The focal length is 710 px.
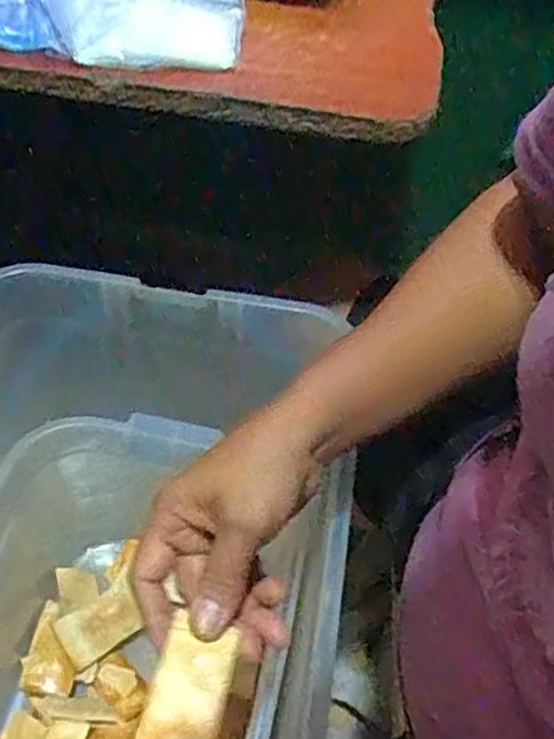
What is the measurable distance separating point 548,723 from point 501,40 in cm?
58.1

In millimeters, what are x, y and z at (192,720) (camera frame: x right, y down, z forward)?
(-39, 160, 311)

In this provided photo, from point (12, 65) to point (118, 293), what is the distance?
208 mm

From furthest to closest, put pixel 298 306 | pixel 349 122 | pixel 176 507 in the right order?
pixel 298 306 → pixel 349 122 → pixel 176 507

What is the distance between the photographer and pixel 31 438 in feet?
1.77

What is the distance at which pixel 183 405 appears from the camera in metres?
0.70

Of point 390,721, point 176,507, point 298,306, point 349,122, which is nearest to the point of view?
point 176,507

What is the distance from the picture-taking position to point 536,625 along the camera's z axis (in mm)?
295

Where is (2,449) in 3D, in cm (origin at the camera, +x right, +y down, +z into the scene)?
(-25.1, 7.4, 63.4)

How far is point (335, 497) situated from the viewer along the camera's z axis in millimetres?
473

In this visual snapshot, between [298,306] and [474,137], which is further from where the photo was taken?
[474,137]

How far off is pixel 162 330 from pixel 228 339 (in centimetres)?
6.0

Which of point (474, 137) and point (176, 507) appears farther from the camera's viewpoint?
point (474, 137)

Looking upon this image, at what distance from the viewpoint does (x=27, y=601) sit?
63.5cm

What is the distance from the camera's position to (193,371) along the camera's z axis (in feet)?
2.20

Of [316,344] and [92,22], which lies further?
[316,344]

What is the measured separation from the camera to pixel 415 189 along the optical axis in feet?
2.29

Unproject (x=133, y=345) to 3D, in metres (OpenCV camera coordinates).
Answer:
(-0.133, -0.021, 0.653)

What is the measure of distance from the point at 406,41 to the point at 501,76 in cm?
20.1

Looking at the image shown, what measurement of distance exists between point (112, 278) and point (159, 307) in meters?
0.05

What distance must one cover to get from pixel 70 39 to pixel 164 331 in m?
0.26

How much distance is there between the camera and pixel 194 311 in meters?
0.61

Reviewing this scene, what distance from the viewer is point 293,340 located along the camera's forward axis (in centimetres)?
62.2
